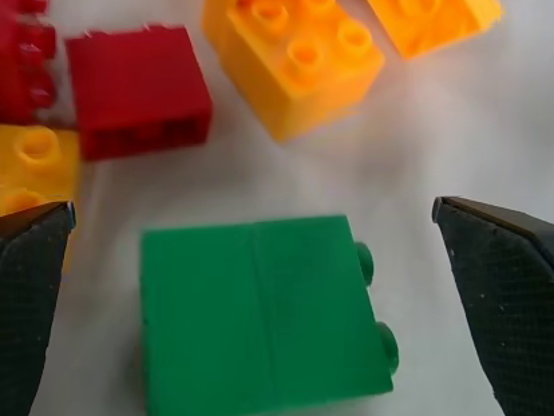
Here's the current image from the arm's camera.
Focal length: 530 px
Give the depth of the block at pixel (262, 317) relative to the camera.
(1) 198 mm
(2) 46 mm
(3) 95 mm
3
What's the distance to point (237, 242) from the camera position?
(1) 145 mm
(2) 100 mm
2
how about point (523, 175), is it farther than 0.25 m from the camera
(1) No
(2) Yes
1
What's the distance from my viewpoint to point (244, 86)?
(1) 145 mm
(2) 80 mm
1
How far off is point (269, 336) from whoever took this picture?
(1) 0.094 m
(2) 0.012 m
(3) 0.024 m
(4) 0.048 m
1
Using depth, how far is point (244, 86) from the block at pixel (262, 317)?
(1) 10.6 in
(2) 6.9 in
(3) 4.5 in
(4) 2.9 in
4
